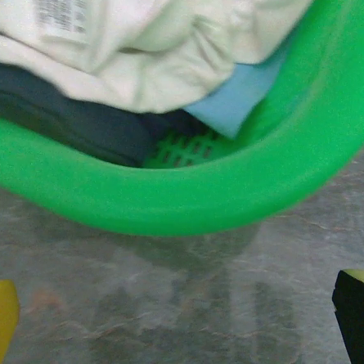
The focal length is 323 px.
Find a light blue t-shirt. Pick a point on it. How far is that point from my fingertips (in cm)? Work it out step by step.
Where the fingertips would meet: pixel (174, 287), depth ≈ 9.4 cm
Light blue t-shirt: pixel (239, 93), depth ≈ 16.8 cm
Forward = object depth - fingertip depth = 16.8 - 9.4 = 7.4 cm
Right of the fingertips ≈ 3.5 cm
Down from the fingertips ≈ -7.4 cm
Total distance = √(forward² + right² + down²) = √(7.4² + 3.5² + (-7.4)²) = 11.0 cm
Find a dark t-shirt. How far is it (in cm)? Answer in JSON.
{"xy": [59, 117], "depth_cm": 10.0}
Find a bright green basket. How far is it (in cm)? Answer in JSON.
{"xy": [182, 205], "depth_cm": 7.5}
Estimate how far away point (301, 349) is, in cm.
14.4
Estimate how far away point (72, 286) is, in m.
0.162
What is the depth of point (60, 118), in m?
0.100
